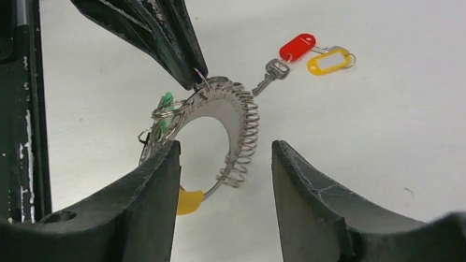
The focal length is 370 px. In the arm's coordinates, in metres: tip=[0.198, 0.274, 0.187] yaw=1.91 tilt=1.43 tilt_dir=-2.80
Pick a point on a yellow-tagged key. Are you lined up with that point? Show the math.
Yellow-tagged key: at (338, 58)
Going straight down, the gripper lands at: (222, 236)
Offset right in the image ≈ 0.122 m
Offset up in the image ≈ 0.183 m
Image right, in the arm's axes = (cos(yaw), sin(yaw)) = (cos(1.91), sin(1.91)) = (-0.333, 0.943)
Image up, in the arm's axes = (-sin(yaw), cos(yaw)) = (-0.943, -0.333)
Move = offset right × image right + offset up × image up = 0.122 × (-0.333, 0.943) + 0.183 × (-0.943, -0.333) = (-0.213, 0.054) m
Target = tip + move = (0.198, 0.274) + (-0.213, 0.054) = (-0.015, 0.328) m
Length of the move = √((-0.213)² + 0.054²) = 0.220 m
Lined up (within 0.02 m)? 0.220 ≥ 0.02, so no
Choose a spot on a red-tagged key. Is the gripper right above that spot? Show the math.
Red-tagged key: at (304, 41)
Going straight down, the gripper lands at: (222, 236)
Offset right in the image ≈ 0.087 m
Offset up in the image ≈ 0.206 m
Image right, in the arm's axes = (cos(yaw), sin(yaw)) = (cos(1.91), sin(1.91)) = (-0.333, 0.943)
Image up, in the arm's axes = (-sin(yaw), cos(yaw)) = (-0.943, -0.333)
Move = offset right × image right + offset up × image up = 0.087 × (-0.333, 0.943) + 0.206 × (-0.943, -0.333) = (-0.223, 0.013) m
Target = tip + move = (0.198, 0.274) + (-0.223, 0.013) = (-0.025, 0.287) m
Length of the move = √((-0.223)² + 0.013²) = 0.223 m
Lined up (within 0.02 m)? 0.223 ≥ 0.02, so no
